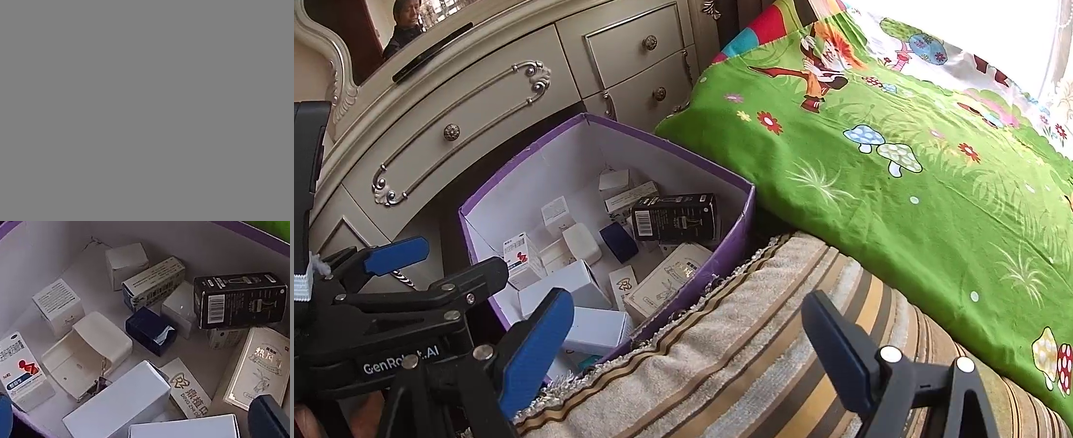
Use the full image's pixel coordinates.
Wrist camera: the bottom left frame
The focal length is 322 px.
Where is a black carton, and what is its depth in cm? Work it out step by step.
Location: (241, 299)
Edges: (239, 274), (242, 328)
Span in the image = √((242 - 239)² + (328 - 274)²) = 54 px
Actual span ≈ 5.0 cm
Distance = focal length × actual span / span in the image = 322 × 5.0 / 54 = 29.8 cm
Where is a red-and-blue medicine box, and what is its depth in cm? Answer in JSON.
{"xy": [20, 371], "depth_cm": 28.8}
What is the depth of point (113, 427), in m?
0.23
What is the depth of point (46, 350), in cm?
34.3
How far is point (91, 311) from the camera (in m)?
0.37
